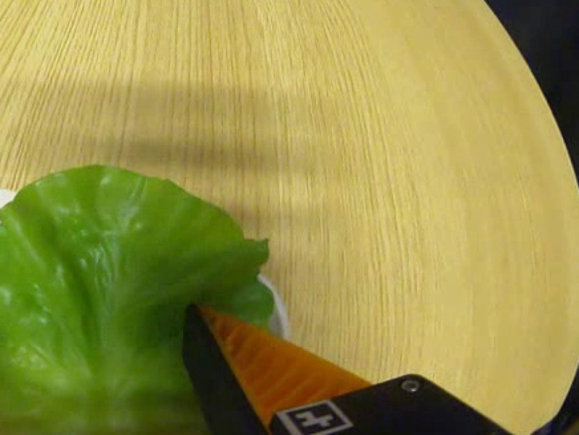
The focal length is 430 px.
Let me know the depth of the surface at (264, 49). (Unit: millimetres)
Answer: The estimated depth of the surface at (264, 49) from the camera is 247 millimetres.
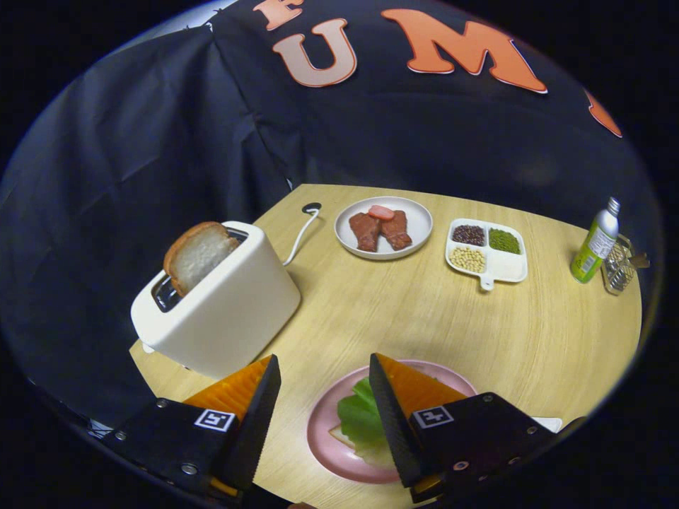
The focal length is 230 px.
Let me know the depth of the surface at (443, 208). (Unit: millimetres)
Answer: The estimated depth of the surface at (443, 208) from the camera is 509 millimetres.
